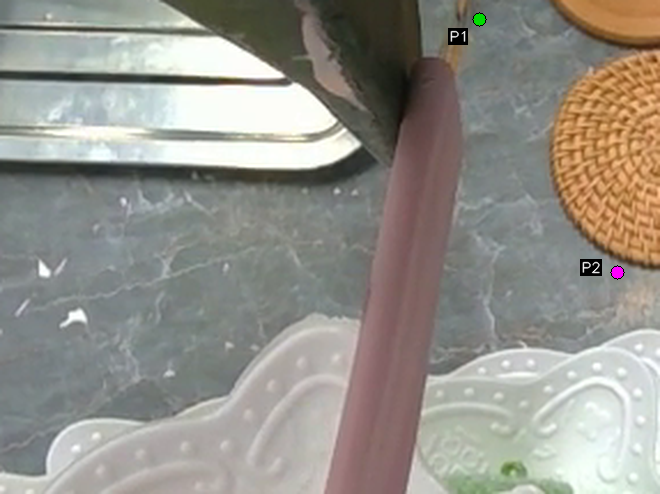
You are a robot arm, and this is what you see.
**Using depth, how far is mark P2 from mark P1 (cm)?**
13.0 cm.

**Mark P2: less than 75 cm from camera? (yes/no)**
Yes.

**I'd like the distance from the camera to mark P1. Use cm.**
44.2 cm.

